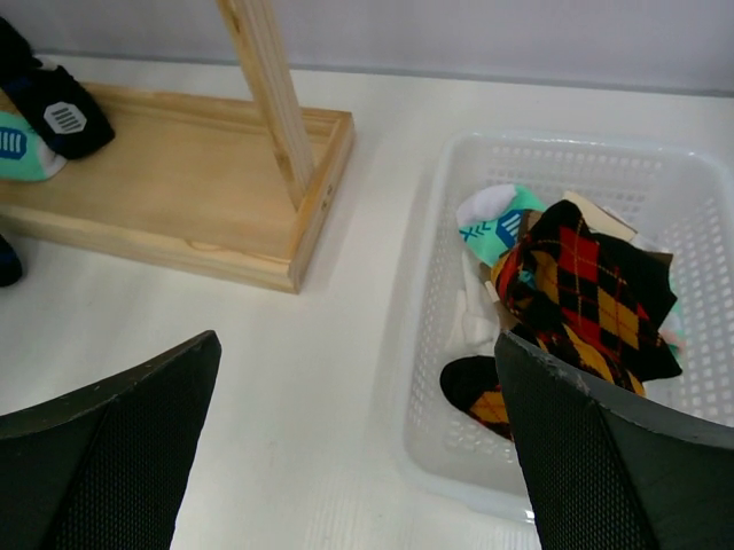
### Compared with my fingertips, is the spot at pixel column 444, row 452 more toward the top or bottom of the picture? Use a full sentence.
The spot at pixel column 444, row 452 is nearer the bottom of the picture than the fingertips.

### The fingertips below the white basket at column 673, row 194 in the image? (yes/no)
Yes.

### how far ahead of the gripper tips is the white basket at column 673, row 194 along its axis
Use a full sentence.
In the pointing direction, the distance still to close between the jaws and the white basket is 266 millimetres.

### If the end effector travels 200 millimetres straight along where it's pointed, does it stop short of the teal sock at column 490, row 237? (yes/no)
yes

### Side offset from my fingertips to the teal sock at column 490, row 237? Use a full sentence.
The left-right offset of the teal sock at column 490, row 237 with respect to the end effector is 134 millimetres to the right.

